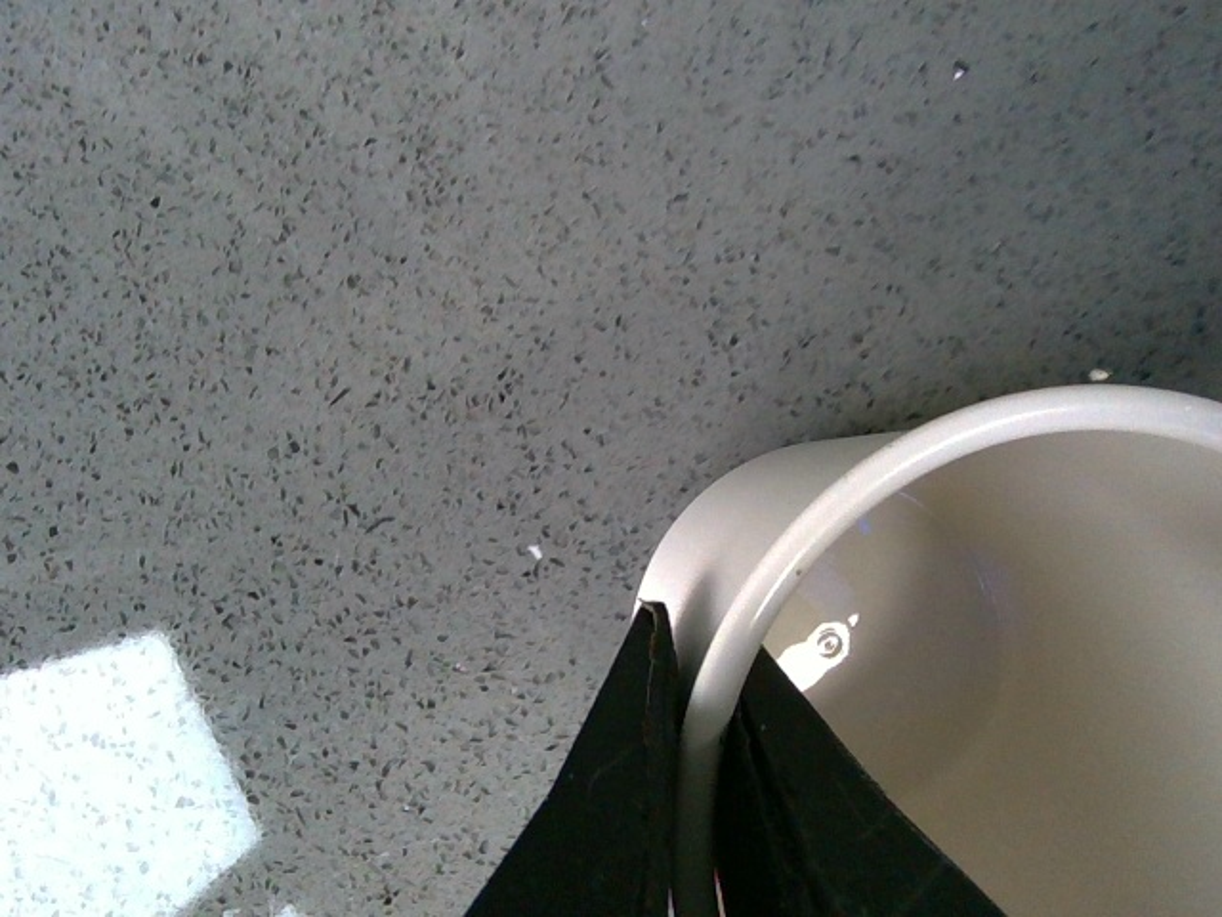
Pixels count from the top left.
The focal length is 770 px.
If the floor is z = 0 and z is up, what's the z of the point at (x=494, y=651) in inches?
0.0 inches
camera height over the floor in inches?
7.0 inches
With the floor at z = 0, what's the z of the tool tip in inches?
2.9 inches
